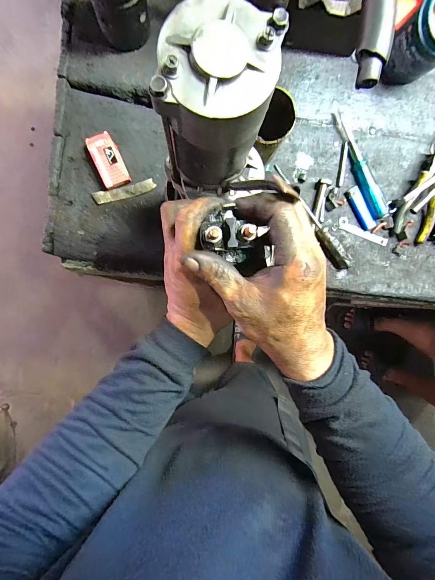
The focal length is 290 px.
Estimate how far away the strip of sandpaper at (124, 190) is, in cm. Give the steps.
Opposite edges: (93, 200), (156, 184)
Real span parallel to the image plane ≈ 11.1 cm
Span in the image = √((156 - 93)² + (200 - 184)²) = 65 px
Distance from the camera = focal length · real span / span in the image = 290 · 11.1 / 65 = 49.5 cm
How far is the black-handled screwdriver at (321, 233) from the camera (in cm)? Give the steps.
Opposite edges: (276, 164), (345, 269)
Real span parallel to the image plane ≈ 21.8 cm
Span in the image = √((345 - 276)² + (269 - 164)²) = 126 px
Distance from the camera = focal length · real span / span in the image = 290 · 21.8 / 126 = 50.2 cm
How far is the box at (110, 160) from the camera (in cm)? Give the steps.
Opposite edges: (95, 134), (119, 187)
Real span parallel to the image plane ≈ 9.4 cm
Span in the image = √((119 - 95)² + (187 - 134)²) = 58 px
Distance from the camera = focal length · real span / span in the image = 290 · 9.4 / 58 = 47.0 cm
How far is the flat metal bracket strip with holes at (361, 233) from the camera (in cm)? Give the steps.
Opposite edges: (338, 221), (388, 241)
Real span parallel to the image plane ≈ 9.7 cm
Span in the image = √((388 - 338)² + (241 - 221)²) = 54 px
Distance from the camera = focal length · real span / span in the image = 290 · 9.7 / 54 = 52.1 cm
